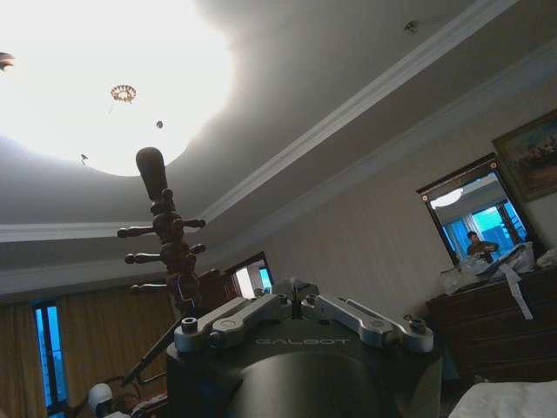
The depth at the spot at pixel (467, 130) is 3.21 m.
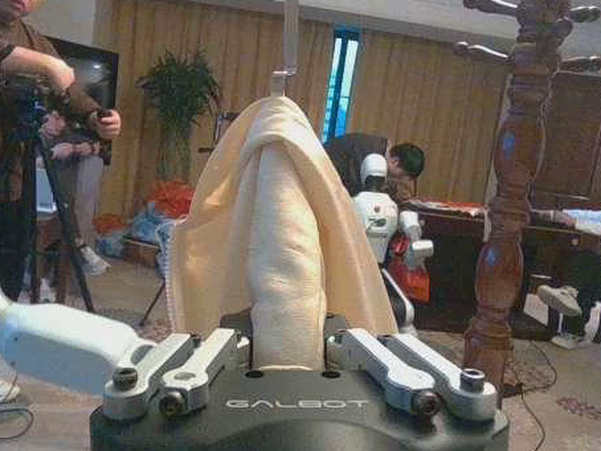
The depth at the spot at pixel (339, 113) is 5.17 m.
